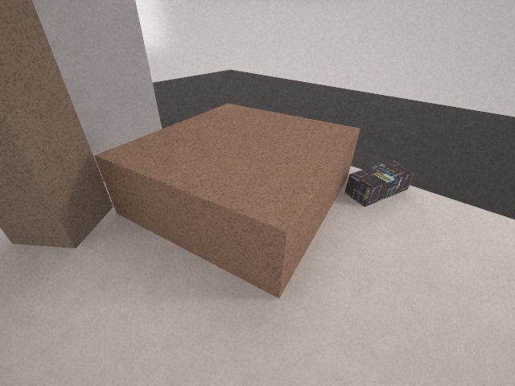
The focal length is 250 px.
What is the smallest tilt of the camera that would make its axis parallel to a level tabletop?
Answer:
35 degrees
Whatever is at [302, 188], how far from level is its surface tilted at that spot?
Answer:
0 degrees
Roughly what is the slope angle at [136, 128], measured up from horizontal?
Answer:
90 degrees
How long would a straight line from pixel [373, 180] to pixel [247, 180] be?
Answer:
18cm
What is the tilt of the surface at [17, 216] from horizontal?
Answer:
90 degrees
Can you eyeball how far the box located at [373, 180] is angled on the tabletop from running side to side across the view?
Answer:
29 degrees
